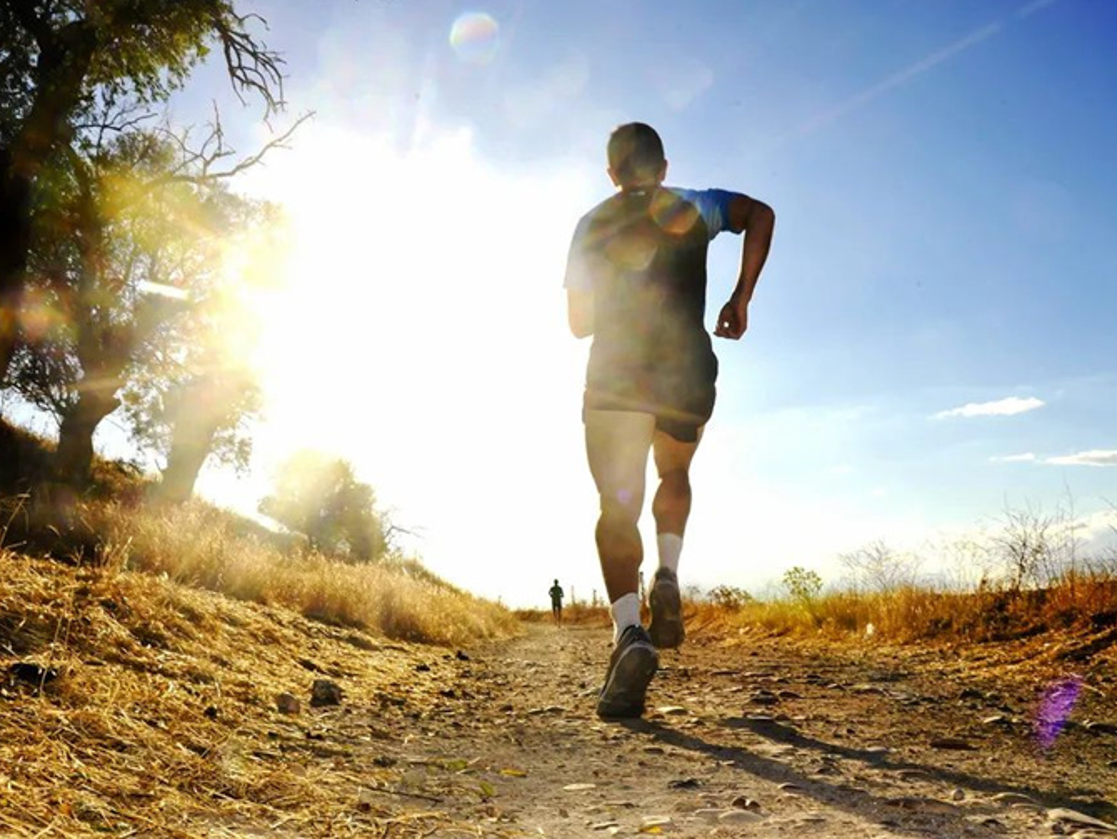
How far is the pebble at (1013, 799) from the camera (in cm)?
206.8
